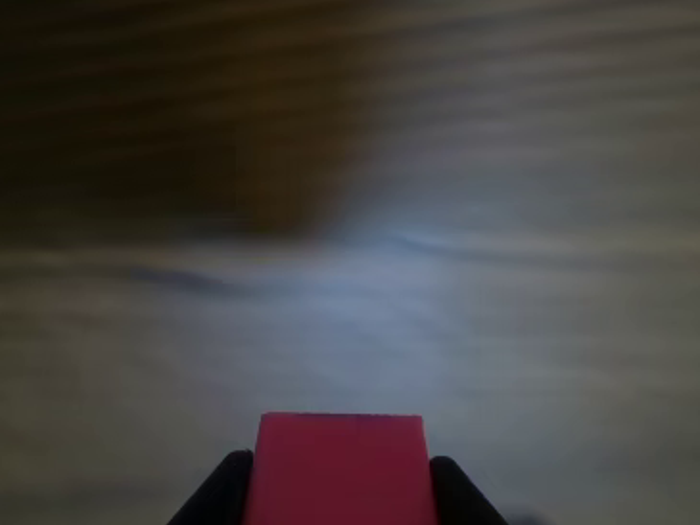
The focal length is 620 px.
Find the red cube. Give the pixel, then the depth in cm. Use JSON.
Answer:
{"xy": [340, 487], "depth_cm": 8.3}

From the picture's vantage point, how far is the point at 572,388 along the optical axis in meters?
0.180

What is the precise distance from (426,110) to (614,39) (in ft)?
0.158

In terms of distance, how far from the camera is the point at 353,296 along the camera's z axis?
16.3 cm

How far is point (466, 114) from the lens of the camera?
0.503 ft

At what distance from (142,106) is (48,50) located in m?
0.023

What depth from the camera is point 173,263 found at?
158 mm

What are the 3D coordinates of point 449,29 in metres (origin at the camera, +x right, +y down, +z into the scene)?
(0.023, -0.055, 0.146)

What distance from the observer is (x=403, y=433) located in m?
0.093

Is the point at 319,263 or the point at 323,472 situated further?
the point at 319,263

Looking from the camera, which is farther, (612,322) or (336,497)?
(612,322)

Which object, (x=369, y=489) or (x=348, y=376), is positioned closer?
(x=369, y=489)

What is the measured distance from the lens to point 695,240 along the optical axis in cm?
17.0

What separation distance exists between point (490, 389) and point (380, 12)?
0.105m

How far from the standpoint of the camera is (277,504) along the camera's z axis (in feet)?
0.262

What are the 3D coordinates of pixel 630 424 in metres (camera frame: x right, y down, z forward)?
(0.082, 0.048, 0.184)

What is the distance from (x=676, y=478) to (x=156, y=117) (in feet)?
0.597

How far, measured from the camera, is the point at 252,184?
151 millimetres
